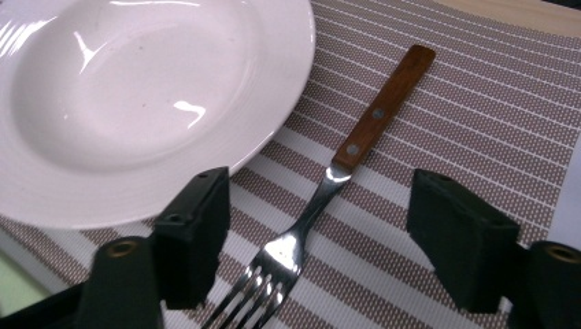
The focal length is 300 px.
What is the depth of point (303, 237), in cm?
15.4
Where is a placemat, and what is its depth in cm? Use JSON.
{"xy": [485, 126], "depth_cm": 17.1}
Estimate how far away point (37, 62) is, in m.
0.19
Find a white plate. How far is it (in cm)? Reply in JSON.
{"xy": [152, 85], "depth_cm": 19.8}
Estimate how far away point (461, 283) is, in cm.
7.6
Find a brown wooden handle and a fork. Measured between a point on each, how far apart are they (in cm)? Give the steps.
Brown wooden handle: at (363, 136), depth ≈ 16.5 cm
Fork: at (265, 284), depth ≈ 14.9 cm
Offset across the image ≈ 9.2 cm
Depth offset = 16.5 - 14.9 = 1.6 cm
Distance = √(offset across the image² + depth offset²) = √(9.2² + 1.6²) = 9.3 cm
